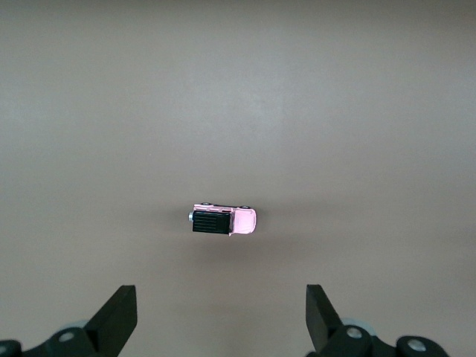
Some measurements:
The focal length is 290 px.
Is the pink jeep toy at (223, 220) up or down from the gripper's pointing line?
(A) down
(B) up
(A)
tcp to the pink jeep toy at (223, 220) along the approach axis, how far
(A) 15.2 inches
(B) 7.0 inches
(A)
